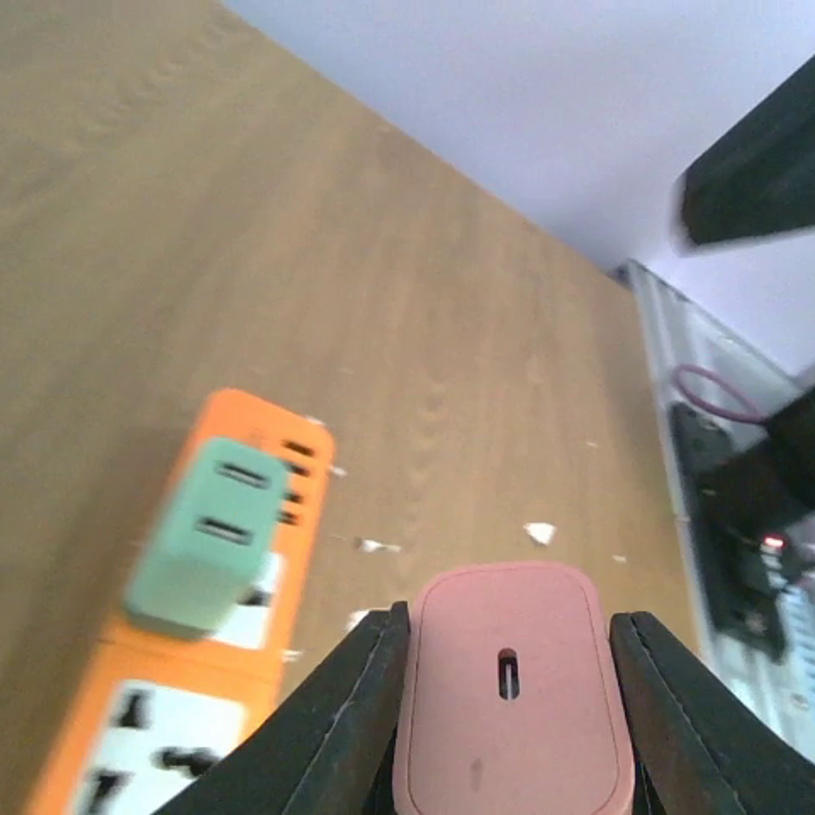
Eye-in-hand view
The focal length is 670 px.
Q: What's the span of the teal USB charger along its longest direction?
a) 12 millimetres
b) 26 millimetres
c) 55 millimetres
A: c
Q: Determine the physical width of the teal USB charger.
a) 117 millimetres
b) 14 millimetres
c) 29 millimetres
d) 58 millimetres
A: c
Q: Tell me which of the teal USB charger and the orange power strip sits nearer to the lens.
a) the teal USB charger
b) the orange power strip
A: a
